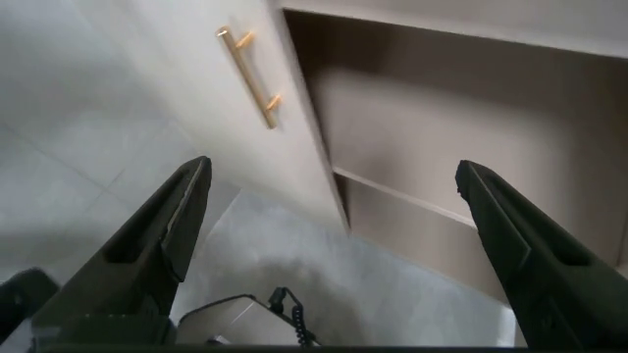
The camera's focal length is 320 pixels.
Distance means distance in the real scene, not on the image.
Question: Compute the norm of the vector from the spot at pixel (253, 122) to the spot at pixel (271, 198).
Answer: 15.7 inches or so.

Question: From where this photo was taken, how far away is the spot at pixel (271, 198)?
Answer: The camera is 34.8 inches from the spot at pixel (271, 198).

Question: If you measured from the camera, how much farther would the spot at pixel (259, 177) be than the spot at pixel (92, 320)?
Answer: I'd say 27.7 inches.

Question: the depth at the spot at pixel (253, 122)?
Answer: 20.2 inches or so.

